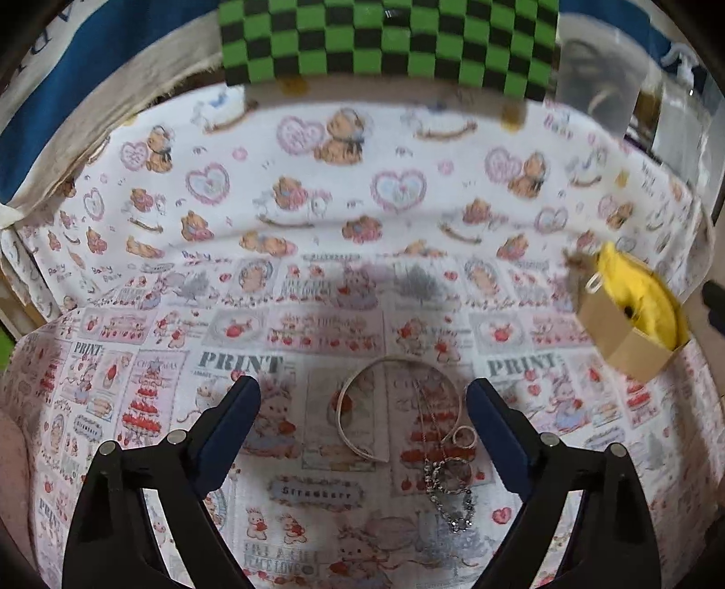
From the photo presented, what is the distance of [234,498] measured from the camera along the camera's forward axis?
99 mm

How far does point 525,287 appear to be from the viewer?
0.198 meters

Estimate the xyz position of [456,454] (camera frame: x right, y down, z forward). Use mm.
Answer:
(49, 77, 121)

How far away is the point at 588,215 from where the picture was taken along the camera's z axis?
0.178 m

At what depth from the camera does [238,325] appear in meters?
0.169

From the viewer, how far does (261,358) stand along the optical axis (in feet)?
0.500

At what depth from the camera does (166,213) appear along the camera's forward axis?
0.573ft

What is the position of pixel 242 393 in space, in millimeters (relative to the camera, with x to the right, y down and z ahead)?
(-45, 34, 94)

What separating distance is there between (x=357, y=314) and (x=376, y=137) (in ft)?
0.368

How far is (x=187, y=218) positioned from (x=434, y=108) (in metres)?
0.191

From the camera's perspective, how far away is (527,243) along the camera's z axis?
8.11 inches

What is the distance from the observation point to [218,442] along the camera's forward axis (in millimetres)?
71

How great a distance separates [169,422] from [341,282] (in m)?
0.147

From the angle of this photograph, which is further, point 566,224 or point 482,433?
point 566,224

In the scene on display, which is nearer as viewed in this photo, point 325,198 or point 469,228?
point 325,198

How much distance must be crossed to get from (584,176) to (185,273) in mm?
344

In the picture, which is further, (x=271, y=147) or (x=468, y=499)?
(x=271, y=147)

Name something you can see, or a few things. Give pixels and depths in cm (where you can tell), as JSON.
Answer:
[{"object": "printed cloth", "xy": [317, 217], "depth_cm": 18.7}, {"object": "sparkly chain necklace", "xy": [447, 490]}, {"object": "small ring", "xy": [465, 437]}, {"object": "hexagonal gold box", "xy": [625, 331]}, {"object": "thin bangle", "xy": [358, 408]}]
